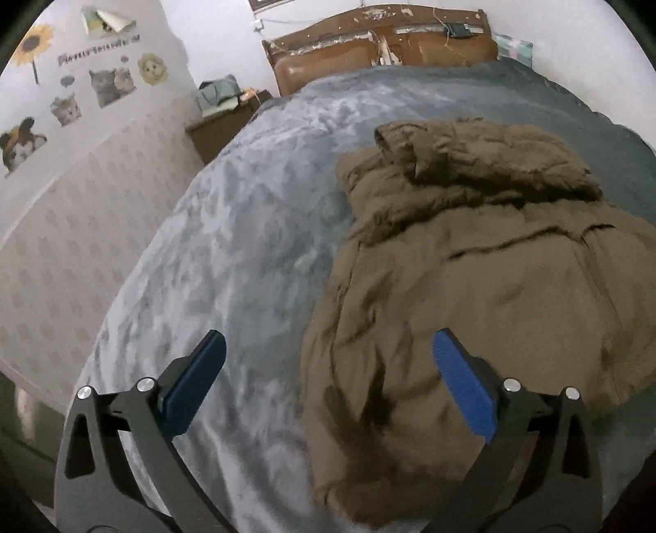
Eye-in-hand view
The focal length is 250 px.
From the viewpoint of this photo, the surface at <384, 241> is 32 centimeters away.
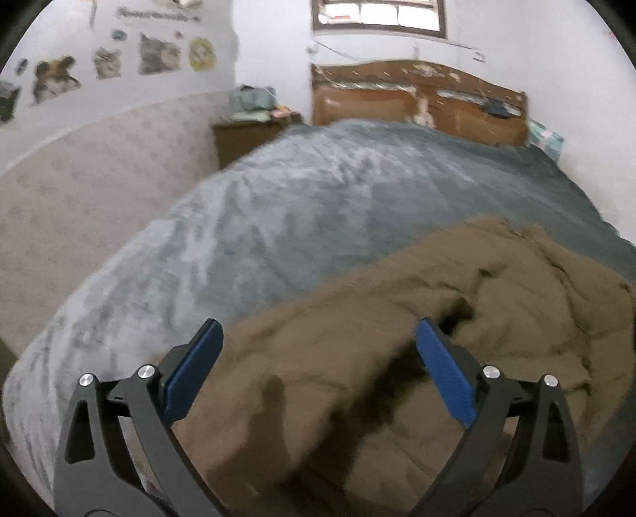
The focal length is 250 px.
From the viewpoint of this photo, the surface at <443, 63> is 126 centimeters away.
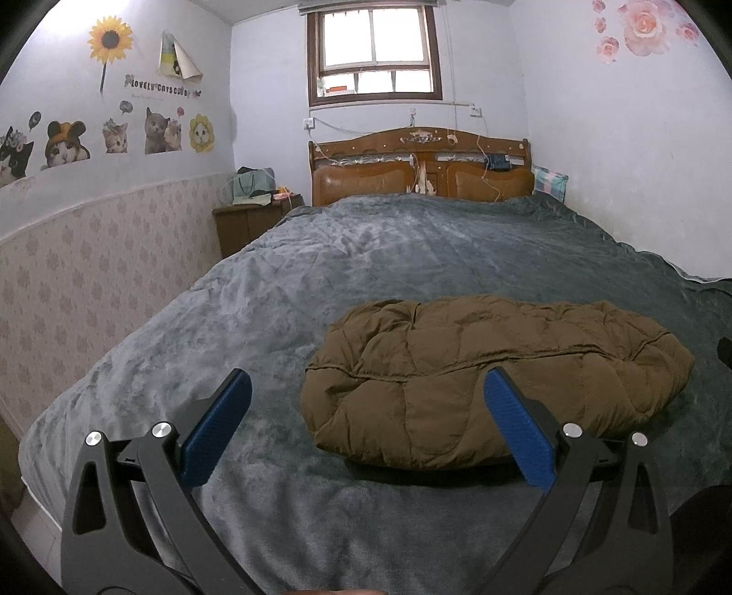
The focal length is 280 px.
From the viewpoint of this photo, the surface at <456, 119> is 185 centimeters away.
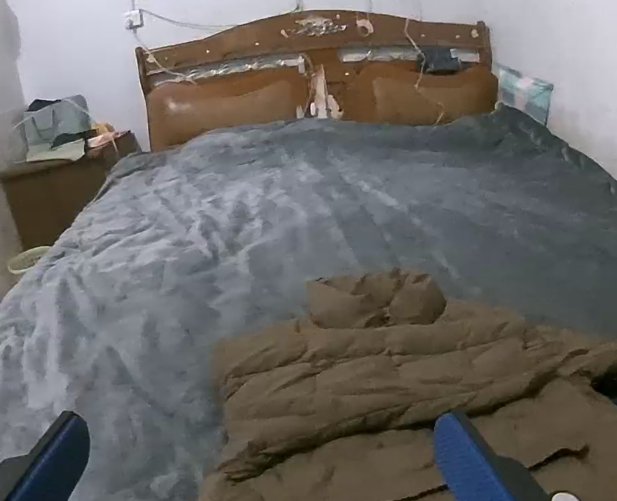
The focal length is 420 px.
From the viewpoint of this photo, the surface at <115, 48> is 184 centimeters away.
